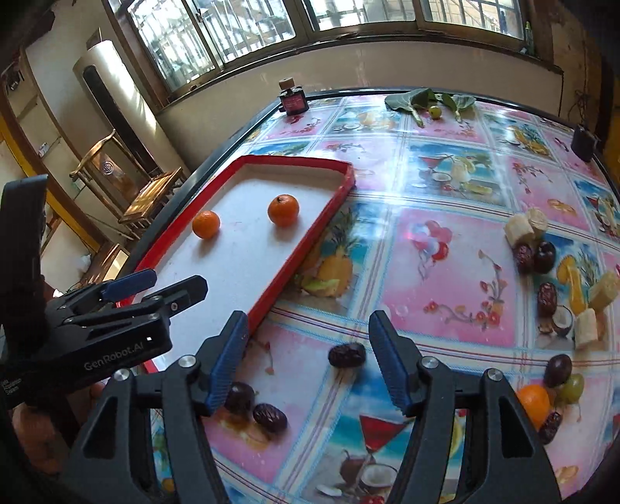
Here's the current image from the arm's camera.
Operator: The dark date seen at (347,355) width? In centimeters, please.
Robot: 2.5 cm.
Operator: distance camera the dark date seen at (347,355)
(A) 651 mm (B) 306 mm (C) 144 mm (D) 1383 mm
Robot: (C) 144 mm
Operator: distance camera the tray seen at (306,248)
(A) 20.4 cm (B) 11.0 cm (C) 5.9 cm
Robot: (A) 20.4 cm
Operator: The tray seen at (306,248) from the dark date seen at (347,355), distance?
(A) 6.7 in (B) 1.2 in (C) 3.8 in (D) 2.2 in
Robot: (C) 3.8 in
